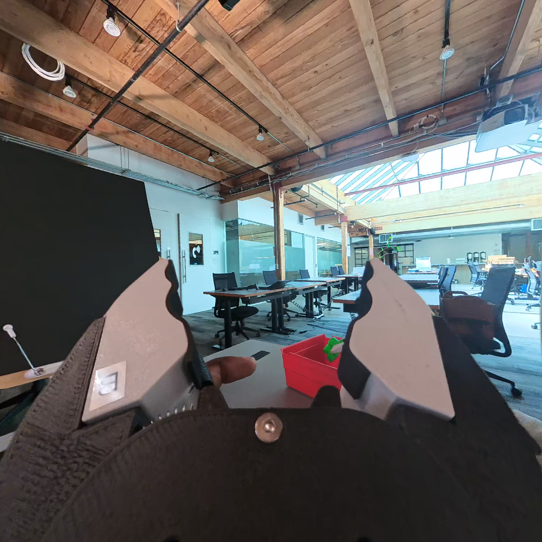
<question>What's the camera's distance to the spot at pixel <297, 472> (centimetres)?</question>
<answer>4.3 centimetres</answer>
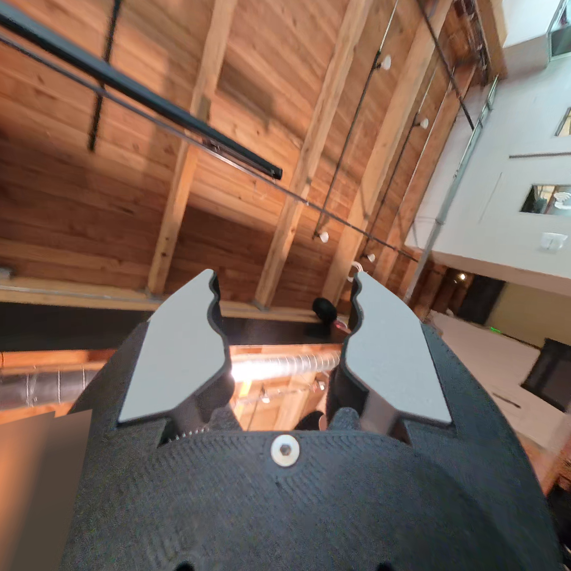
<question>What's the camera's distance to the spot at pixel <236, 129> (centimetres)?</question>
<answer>236.7 centimetres</answer>
